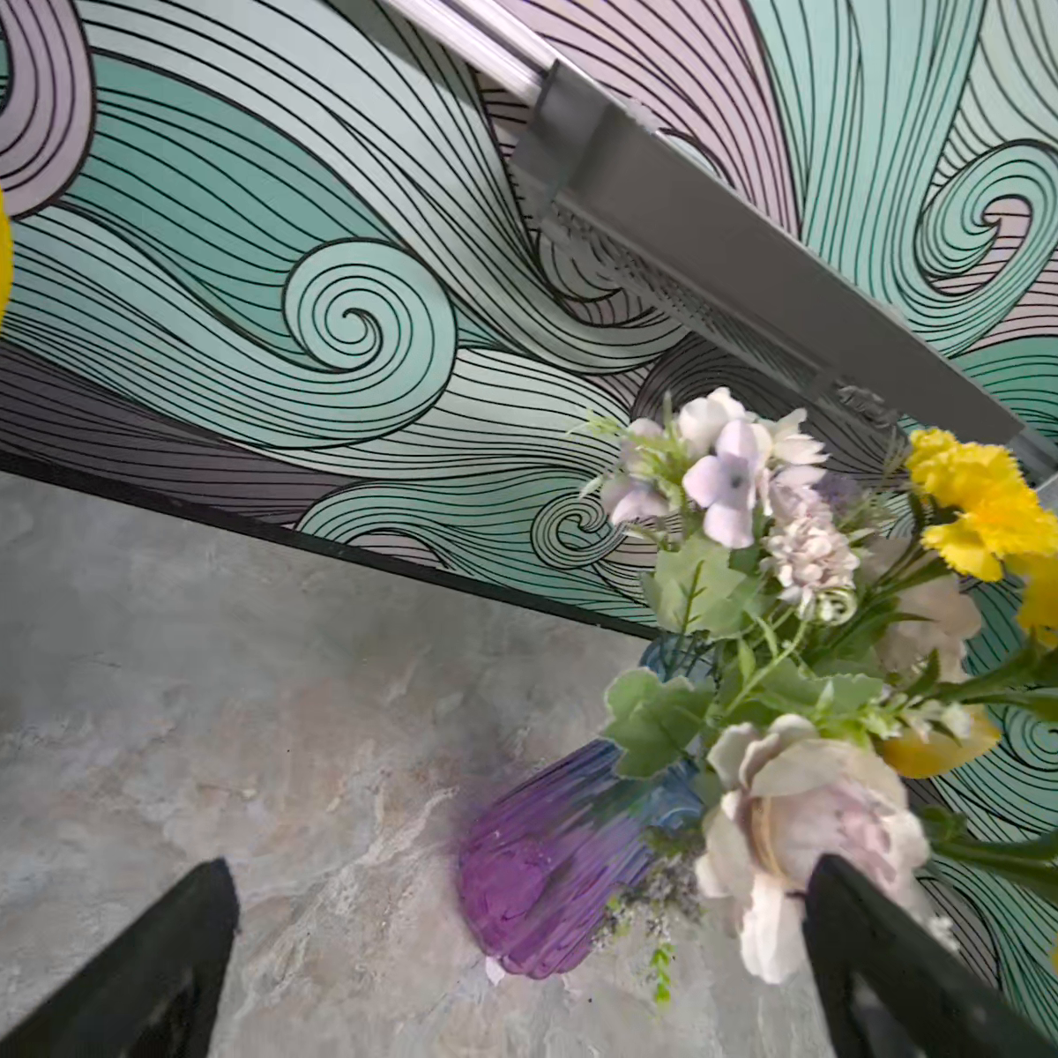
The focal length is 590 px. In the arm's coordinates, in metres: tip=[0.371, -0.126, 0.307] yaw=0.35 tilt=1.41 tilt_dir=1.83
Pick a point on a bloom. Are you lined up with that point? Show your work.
Bloom: pixel (815, 799)
Where the gripper would land, going straight down: below the image
Offset right in the image ≈ 0.095 m
Offset up in the image ≈ 0.042 m
Image right, in the arm's axes = (cos(yaw), sin(yaw)) = (cos(0.35), sin(0.35)) = (0.939, 0.343)
Image up, in the arm's axes = (-sin(yaw), cos(yaw)) = (-0.343, 0.939)
Move = offset right × image right + offset up × image up = 0.095 × (0.939, 0.343) + 0.042 × (-0.343, 0.939) = (0.075, 0.072) m
Goal = tip + move = (0.371, -0.126) + (0.075, 0.072) = (0.446, -0.054) m
Length of the move = √(0.075² + 0.072²) = 0.104 m
Lined up (within 0.02 m)? 0.104 ≥ 0.02, so no
